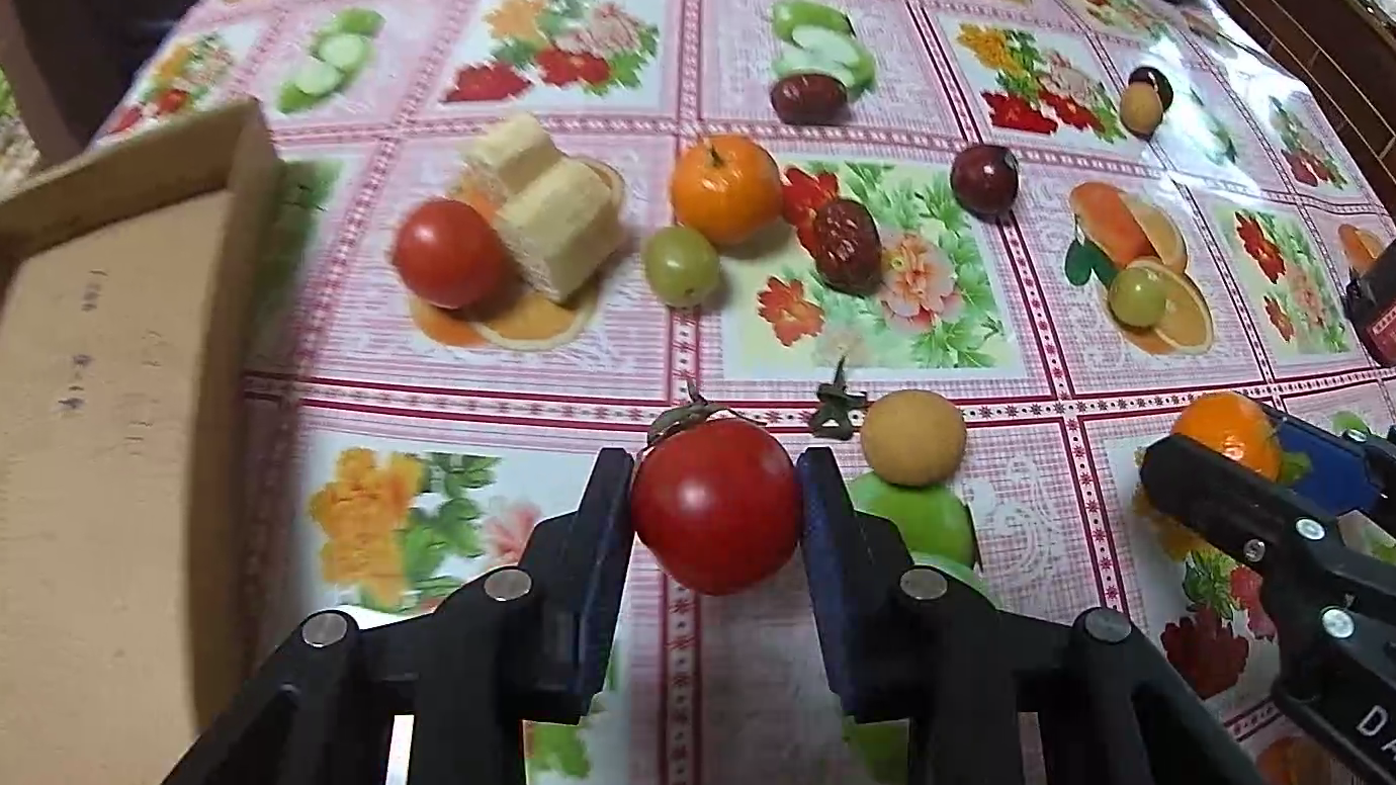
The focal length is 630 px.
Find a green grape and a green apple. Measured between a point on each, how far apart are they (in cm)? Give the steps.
Green grape: at (682, 265), depth ~ 18.1 cm
Green apple: at (923, 518), depth ~ 15.7 cm
Gap across the image ~ 9.6 cm
Depth gap = 18.1 - 15.7 = 2.4 cm
Total distance = sqrt(gap across the image**2 + depth gap**2) = sqrt(9.6**2 + 2.4**2) = 9.9 cm
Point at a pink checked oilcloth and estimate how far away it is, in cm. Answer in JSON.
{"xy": [948, 68], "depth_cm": 27.9}
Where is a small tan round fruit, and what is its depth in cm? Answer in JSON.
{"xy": [914, 437], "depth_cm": 15.1}
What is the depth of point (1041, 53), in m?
0.30
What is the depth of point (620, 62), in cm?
26.1
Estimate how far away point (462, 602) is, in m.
0.07
